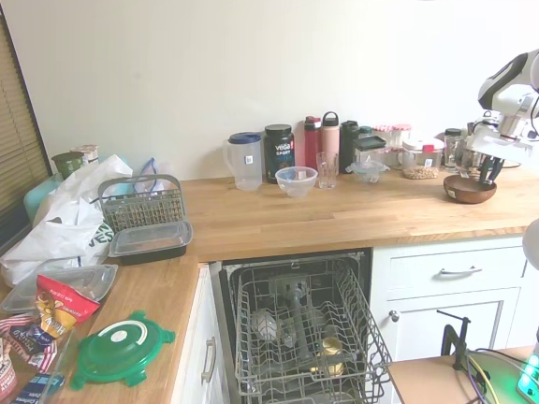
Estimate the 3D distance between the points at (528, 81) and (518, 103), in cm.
15.8
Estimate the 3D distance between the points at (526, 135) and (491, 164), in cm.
12.4
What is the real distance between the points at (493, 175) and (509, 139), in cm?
11.8
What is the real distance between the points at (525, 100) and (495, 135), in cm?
15.2
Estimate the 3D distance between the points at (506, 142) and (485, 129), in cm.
8.2
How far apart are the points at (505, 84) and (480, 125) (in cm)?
22.1
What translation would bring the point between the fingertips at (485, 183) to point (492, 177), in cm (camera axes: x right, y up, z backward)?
1.4, 2.0, 1.9
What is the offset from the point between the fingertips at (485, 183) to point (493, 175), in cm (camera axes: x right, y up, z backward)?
1.5, 2.6, 2.0
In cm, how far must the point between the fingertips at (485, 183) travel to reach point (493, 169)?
5.2
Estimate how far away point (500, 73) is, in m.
0.97
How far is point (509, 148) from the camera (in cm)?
115.1
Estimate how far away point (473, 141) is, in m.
1.15
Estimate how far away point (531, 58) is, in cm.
85.7
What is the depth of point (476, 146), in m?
1.16
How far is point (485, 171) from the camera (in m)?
1.19
